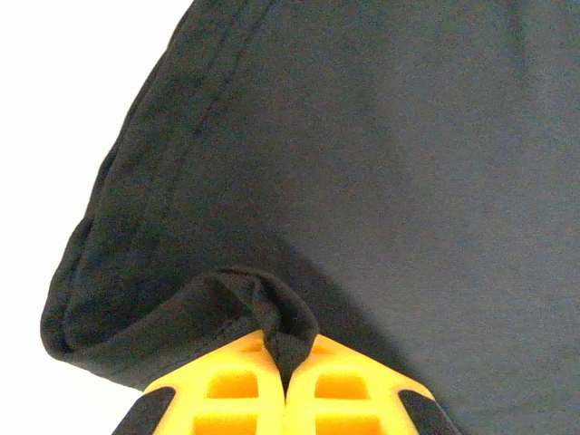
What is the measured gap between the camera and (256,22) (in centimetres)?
11.2

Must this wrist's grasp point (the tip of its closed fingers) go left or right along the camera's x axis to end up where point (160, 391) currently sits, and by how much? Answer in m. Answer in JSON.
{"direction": "left", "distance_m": 0.023}

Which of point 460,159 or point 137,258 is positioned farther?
point 460,159

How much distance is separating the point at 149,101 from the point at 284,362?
0.081 meters

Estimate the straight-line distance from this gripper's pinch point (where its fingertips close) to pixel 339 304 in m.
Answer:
0.046

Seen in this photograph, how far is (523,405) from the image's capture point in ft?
0.548

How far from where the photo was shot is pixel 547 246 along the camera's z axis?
16.0cm

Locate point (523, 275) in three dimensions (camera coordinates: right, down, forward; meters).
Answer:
(0.107, 0.025, 0.158)

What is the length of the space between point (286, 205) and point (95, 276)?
64mm

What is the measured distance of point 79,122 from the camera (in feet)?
0.332

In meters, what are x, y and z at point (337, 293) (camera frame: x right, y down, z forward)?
(0.020, 0.027, 0.134)

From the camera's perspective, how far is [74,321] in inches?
4.17

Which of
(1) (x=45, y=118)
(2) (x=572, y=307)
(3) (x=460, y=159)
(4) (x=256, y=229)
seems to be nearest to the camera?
(1) (x=45, y=118)

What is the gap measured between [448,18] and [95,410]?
0.614ft

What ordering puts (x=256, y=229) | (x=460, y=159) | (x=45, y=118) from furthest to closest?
(x=460, y=159) > (x=256, y=229) > (x=45, y=118)

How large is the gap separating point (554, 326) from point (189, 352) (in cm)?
16.6

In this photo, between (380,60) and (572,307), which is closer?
(380,60)

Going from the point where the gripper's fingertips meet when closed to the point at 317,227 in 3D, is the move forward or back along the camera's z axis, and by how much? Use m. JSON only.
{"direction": "forward", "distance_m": 0.035}

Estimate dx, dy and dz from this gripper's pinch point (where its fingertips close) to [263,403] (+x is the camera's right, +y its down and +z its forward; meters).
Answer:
(-0.004, -0.004, -0.034)

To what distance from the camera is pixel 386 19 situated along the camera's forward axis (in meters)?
0.126

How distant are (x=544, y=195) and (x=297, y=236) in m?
0.117

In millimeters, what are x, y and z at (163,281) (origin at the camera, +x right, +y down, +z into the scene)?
(-39, 20, 116)

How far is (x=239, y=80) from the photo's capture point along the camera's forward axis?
11.4cm

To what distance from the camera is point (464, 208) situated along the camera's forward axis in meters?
0.146

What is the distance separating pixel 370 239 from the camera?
0.135m

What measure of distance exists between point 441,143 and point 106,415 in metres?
0.156

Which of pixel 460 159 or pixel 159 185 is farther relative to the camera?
pixel 460 159
